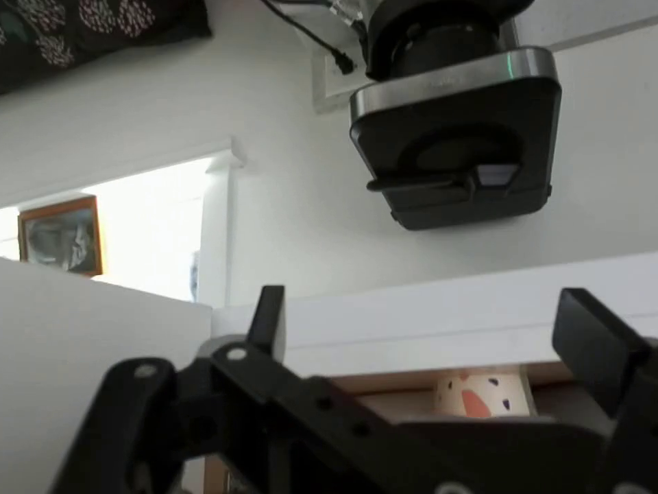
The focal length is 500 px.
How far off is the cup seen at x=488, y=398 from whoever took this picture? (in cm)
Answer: 30.3 cm
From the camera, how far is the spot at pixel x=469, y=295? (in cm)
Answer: 27.7 cm
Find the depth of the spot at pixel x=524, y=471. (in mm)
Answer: 83 mm
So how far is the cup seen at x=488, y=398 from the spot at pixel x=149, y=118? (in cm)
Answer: 83.1 cm
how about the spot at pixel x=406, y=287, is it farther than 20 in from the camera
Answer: No
